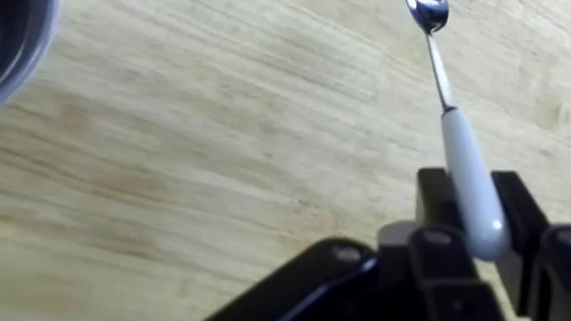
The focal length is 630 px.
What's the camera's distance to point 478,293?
9.9 cm
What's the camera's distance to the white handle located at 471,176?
15.4 cm
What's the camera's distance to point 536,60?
42.5 cm
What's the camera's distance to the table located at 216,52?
33.5 cm
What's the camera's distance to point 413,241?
12.6 cm
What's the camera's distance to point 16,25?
27.4 cm
